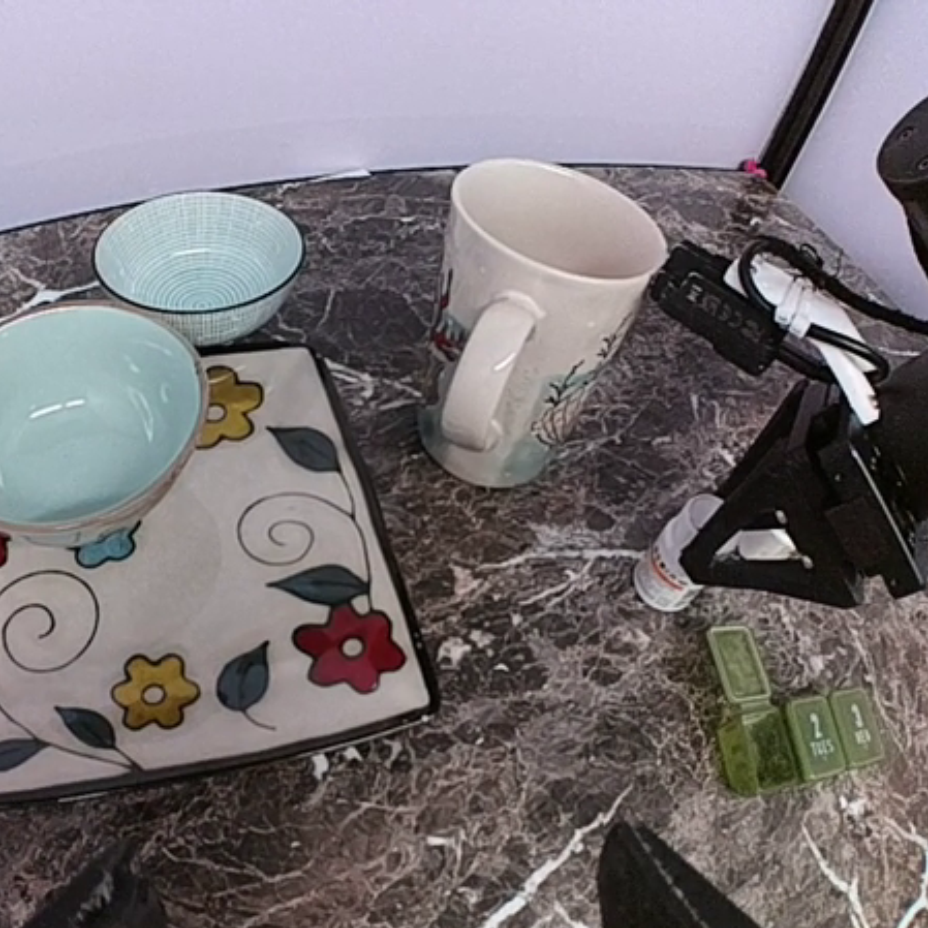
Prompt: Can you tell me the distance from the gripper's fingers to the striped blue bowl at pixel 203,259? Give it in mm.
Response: I estimate 360 mm.

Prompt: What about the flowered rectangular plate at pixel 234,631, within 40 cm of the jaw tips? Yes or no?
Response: yes

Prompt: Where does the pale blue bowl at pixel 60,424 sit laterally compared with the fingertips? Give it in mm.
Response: Something like 140 mm left.

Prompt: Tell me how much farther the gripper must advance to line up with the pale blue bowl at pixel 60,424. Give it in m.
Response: Around 0.220 m forward.

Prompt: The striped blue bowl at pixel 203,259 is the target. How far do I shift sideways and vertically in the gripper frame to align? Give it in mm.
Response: The in-plane displacement from the gripper axis to the striped blue bowl at pixel 203,259 amounts to 98 mm left and 57 mm up.

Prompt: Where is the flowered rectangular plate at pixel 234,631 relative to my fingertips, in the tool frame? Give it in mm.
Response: It's 57 mm left, 77 mm down and 174 mm forward.

